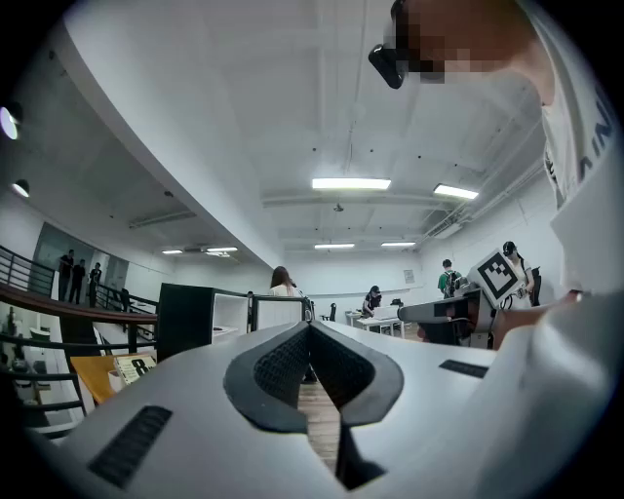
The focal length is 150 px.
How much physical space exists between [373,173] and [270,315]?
3258 mm

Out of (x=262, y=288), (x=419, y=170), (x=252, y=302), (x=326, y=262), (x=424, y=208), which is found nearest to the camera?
(x=252, y=302)

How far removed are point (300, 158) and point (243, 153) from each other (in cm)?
105.9

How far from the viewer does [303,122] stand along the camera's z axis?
6.217 feet

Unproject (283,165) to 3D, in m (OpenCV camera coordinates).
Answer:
(-0.493, -1.666, 2.648)

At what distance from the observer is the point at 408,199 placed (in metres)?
3.213

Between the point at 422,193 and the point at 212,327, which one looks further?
the point at 422,193

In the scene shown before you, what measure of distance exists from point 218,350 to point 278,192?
3.602m

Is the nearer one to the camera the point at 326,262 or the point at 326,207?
the point at 326,207

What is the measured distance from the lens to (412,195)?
3102 mm

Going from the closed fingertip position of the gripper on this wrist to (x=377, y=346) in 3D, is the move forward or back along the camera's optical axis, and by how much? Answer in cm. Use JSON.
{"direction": "back", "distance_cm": 4.5}

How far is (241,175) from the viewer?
7.622 feet

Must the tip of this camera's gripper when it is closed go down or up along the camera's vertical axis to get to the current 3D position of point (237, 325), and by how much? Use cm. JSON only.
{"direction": "down", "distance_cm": 43.3}

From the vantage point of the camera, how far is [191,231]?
3.781m

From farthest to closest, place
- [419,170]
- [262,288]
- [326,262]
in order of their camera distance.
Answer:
[326,262] > [262,288] > [419,170]

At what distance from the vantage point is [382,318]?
2.678 m

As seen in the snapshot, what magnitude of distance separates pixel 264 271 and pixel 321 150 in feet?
13.755

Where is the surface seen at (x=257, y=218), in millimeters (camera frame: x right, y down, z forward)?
(-1137, -697, 3188)

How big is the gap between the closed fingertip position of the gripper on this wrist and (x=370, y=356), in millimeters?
56

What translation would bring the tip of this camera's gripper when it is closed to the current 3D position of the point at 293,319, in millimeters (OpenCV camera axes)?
(-113, 455, 902)

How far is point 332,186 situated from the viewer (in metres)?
2.087

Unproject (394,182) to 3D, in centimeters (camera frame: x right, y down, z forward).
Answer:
(201.8, -157.4, 299.9)

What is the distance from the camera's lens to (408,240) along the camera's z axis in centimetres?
492.2

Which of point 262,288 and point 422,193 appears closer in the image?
point 422,193

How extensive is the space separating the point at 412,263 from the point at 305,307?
6350mm

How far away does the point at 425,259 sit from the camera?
207.84 inches

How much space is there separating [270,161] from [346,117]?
155.8cm
